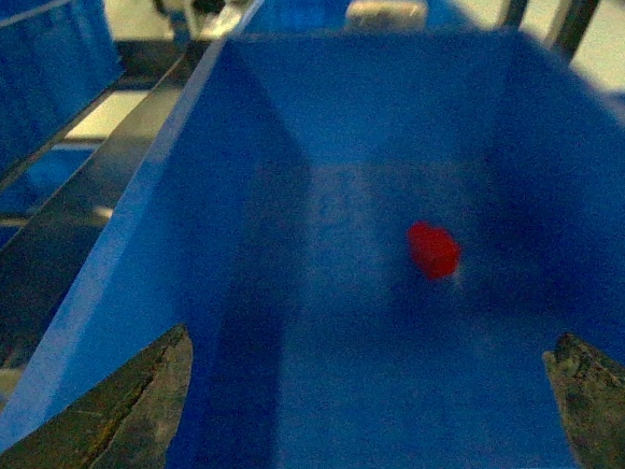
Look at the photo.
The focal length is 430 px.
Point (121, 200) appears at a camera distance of 0.265m.
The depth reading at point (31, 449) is 0.064m.
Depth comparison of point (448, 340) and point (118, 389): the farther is point (448, 340).
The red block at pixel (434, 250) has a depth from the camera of 0.417m.
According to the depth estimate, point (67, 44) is 0.765m from the camera.
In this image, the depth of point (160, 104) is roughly 0.756m.
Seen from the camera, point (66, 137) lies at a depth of 0.793m.
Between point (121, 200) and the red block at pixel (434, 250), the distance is 0.281m.
